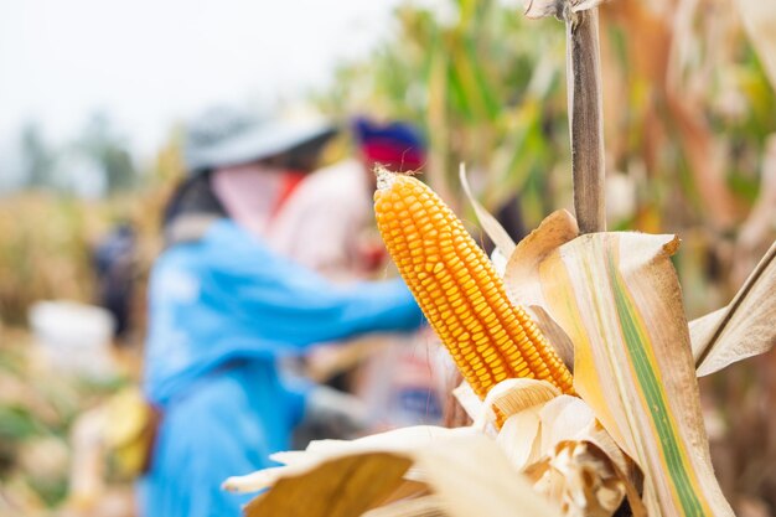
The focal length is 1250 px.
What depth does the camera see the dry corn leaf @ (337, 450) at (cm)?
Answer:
64.1 centimetres
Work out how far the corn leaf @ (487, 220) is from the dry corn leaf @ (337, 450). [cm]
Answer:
22.5 centimetres
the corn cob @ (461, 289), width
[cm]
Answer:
4.7 centimetres
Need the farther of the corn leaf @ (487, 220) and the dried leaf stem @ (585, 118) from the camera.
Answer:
The corn leaf
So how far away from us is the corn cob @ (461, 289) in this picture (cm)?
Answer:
71.7 centimetres
